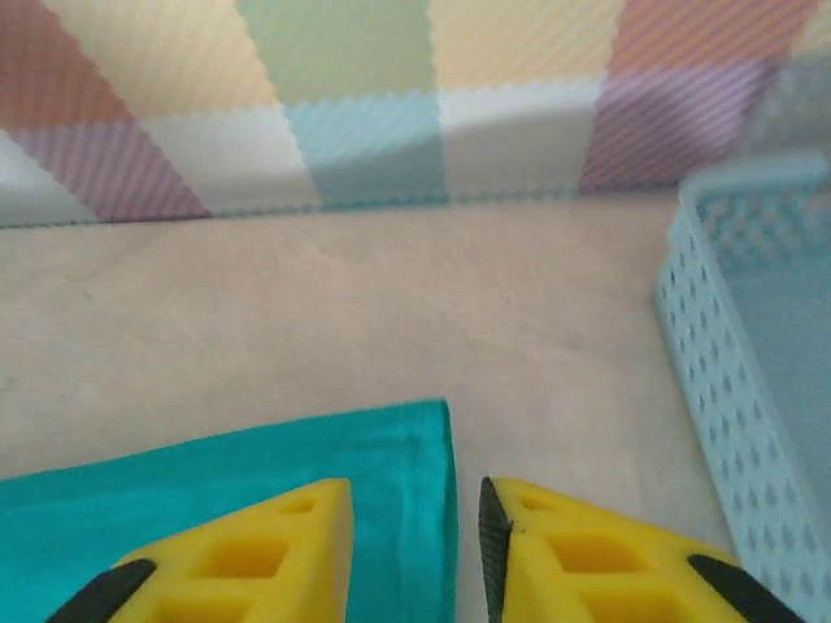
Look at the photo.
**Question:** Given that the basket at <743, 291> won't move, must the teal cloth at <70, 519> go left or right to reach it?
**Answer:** right

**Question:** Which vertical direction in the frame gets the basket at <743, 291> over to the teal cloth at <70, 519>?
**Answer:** down

